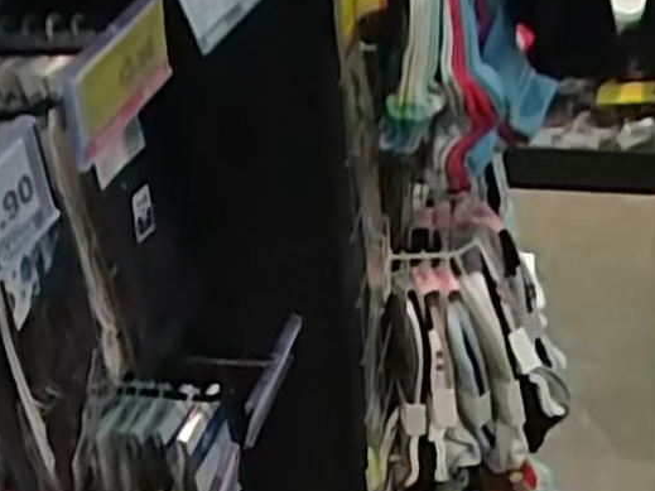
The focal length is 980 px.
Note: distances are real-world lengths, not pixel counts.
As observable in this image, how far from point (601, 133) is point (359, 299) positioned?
172.3 centimetres

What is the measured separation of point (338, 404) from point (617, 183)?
1651mm

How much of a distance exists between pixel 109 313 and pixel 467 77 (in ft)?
0.962

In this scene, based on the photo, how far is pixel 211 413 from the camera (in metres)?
0.752

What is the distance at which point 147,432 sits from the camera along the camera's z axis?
750 mm

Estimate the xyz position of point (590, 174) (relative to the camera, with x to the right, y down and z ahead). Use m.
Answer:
(0.613, -0.165, 2.316)

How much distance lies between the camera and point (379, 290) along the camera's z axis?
825 mm

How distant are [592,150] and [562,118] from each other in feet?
0.487

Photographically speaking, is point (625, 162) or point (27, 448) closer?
point (27, 448)

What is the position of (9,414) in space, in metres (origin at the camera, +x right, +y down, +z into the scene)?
(-0.175, 0.093, 0.527)

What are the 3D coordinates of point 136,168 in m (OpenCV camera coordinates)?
(-0.126, -0.051, 0.640)

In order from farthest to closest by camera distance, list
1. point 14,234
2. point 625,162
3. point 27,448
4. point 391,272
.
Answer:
point 625,162, point 391,272, point 27,448, point 14,234

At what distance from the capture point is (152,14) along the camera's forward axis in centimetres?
45.9

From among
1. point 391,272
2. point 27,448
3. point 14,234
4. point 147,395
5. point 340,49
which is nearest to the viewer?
point 14,234

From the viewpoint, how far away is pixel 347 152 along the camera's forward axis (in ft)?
2.211

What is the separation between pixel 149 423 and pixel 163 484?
0.049m

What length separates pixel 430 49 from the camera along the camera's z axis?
656 millimetres

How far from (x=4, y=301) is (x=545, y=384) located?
0.545 meters

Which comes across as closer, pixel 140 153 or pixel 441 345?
pixel 140 153

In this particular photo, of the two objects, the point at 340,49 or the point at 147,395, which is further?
the point at 147,395

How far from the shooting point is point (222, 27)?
527 millimetres

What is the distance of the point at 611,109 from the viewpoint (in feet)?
7.575

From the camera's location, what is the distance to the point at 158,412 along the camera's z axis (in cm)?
74.9
